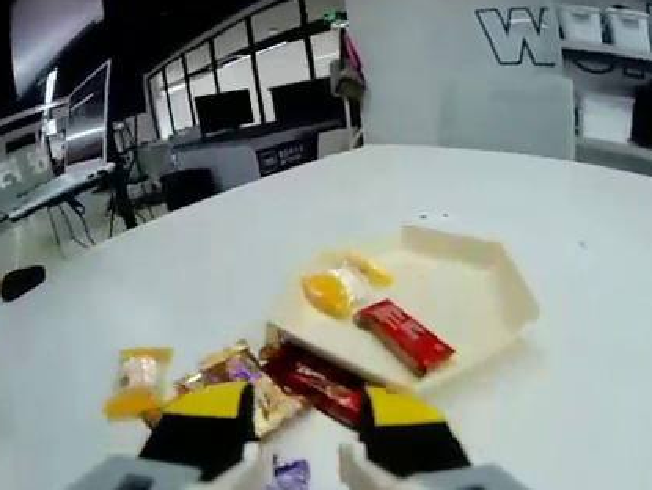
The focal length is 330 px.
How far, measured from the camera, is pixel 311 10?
310.2cm

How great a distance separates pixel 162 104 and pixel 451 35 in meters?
5.041

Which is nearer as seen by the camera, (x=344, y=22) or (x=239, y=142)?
(x=239, y=142)

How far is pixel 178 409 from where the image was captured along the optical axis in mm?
79

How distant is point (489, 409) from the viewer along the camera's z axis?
169 mm

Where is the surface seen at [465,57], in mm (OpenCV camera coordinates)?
(1083, -1404, 2045)

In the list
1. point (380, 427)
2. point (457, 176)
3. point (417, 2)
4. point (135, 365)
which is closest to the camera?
point (380, 427)

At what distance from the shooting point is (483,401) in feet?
0.575

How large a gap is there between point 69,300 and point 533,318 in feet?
1.663

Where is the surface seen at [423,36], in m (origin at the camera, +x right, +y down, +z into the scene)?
(0.772, -1.577, 2.080)

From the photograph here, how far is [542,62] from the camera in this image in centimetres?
170.6

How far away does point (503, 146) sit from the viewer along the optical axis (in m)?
0.881

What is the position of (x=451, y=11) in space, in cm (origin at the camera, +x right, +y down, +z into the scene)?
(99.3, -175.7, 191.7)

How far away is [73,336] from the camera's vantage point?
0.270m

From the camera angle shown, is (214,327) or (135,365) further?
(214,327)

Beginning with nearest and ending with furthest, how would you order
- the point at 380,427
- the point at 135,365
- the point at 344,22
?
the point at 380,427 < the point at 135,365 < the point at 344,22

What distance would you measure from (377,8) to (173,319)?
107.97 inches

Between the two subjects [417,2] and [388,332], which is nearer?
[388,332]

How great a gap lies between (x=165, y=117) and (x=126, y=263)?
18.825 feet

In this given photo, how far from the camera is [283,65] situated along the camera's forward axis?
144.50 inches

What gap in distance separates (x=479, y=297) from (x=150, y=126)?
6069 millimetres

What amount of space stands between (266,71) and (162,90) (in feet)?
8.158

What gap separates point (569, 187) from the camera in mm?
526
